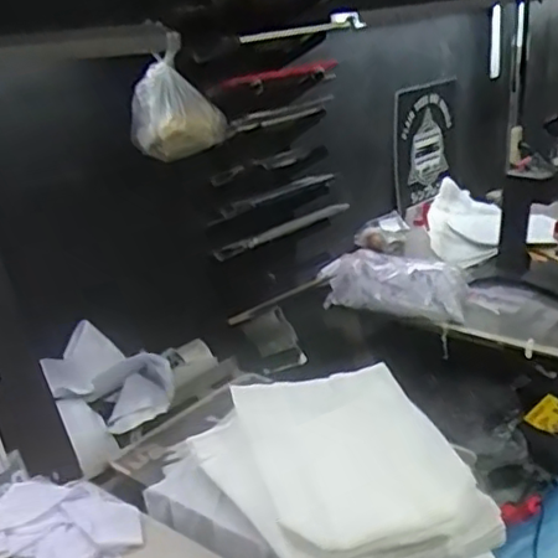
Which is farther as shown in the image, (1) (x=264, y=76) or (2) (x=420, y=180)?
(2) (x=420, y=180)

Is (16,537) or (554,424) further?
(554,424)

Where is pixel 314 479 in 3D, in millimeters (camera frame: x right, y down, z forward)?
(59, 336, 1202)

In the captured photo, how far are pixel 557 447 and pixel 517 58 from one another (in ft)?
4.42

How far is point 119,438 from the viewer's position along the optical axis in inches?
52.63

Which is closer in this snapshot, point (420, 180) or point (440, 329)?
point (440, 329)

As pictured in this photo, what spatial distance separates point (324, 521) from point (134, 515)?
11.94 inches

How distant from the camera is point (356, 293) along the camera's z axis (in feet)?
5.83

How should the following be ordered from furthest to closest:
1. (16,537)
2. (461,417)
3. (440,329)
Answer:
(461,417)
(440,329)
(16,537)

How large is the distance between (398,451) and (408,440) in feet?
0.08

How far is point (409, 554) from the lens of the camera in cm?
102.0

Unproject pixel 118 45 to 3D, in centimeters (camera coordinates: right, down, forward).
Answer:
(-26.1, -38.1, 121.1)

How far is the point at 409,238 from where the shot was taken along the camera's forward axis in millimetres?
2068

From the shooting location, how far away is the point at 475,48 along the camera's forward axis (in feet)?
7.74

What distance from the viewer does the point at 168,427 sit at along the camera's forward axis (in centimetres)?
139.7

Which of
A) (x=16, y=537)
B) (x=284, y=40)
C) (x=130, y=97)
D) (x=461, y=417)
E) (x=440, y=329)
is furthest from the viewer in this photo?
(x=461, y=417)

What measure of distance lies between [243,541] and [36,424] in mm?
413

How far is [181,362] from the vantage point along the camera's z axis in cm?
156.9

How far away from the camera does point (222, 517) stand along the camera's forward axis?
46.26 inches

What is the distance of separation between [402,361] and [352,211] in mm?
462

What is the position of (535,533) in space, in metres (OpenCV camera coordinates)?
(0.652, 0.649, 1.801)

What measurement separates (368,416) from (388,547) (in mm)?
303

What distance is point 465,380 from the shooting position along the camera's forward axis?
2.16m
